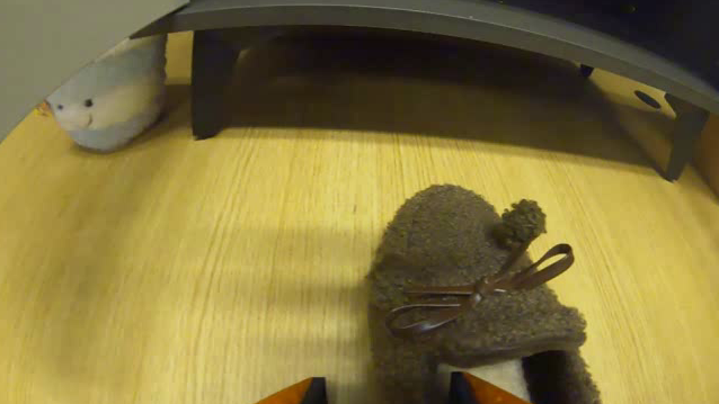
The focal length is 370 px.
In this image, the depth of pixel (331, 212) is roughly 9.4 inches.
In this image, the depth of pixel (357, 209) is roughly 9.5 inches.
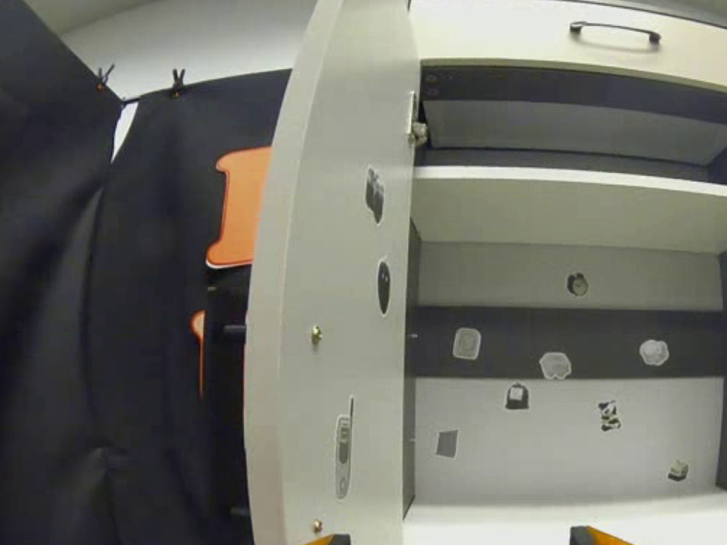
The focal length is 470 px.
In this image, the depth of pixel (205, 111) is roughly 44.0 inches.
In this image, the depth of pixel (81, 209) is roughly 40.2 inches.
